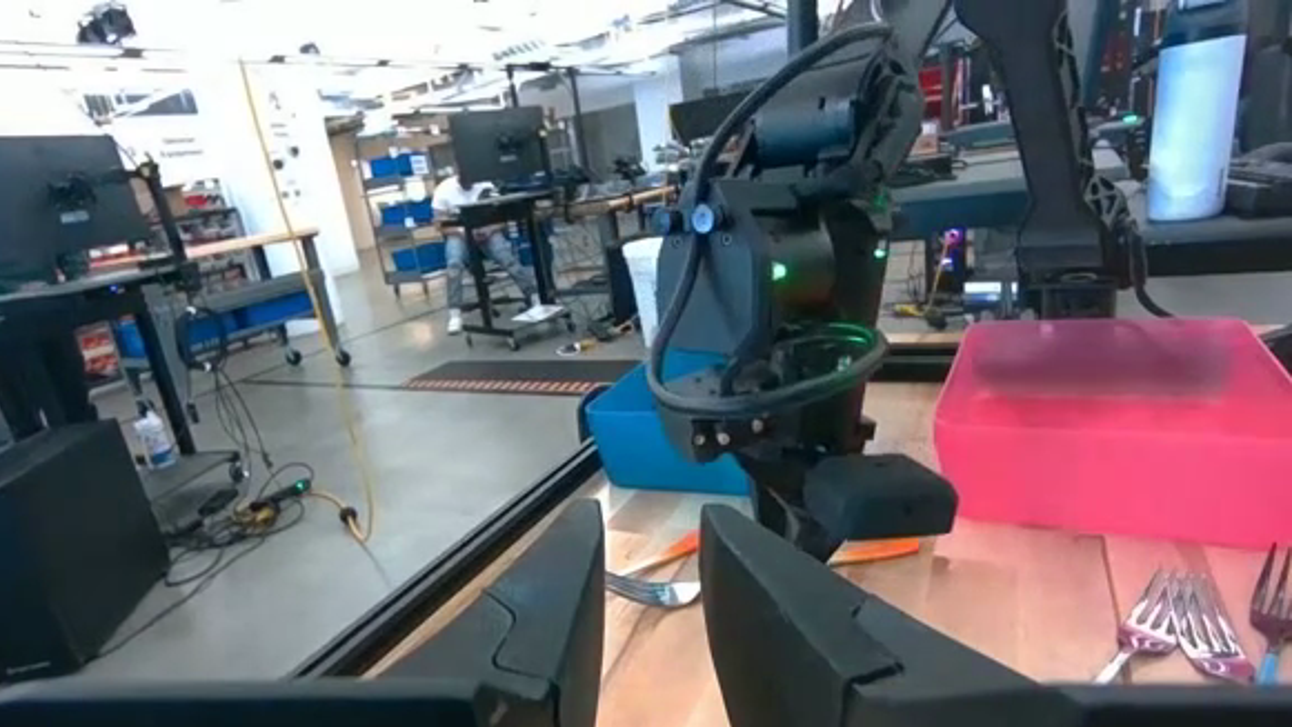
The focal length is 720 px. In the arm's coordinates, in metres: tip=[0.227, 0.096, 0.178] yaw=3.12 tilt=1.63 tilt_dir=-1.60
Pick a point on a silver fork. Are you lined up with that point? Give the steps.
Silver fork: pixel (1210, 645)
Going straight down, the gripper lands: below the image
Error right in the image ≈ 0.249 m
Error up in the image ≈ 0.183 m
Image right, in the arm's axes = (cos(yaw), sin(yaw)) = (cos(3.12), sin(3.12)) = (-1.000, 0.022)
Image up, in the arm's axes = (-sin(yaw), cos(yaw)) = (-0.022, -1.000)
Move = error right * image right + error up * image up = 0.249 * (-1.000, 0.022) + 0.183 * (-0.022, -1.000) = (-0.253, -0.178) m
Goal = tip + move = (0.227, 0.096) + (-0.253, -0.178) = (-0.026, -0.082) m
Distance to move = sqrt((-0.253)^2 + (-0.178)^2) = 0.309 m
Lined up (within 0.02 m)? 0.309 >= 0.02, so no
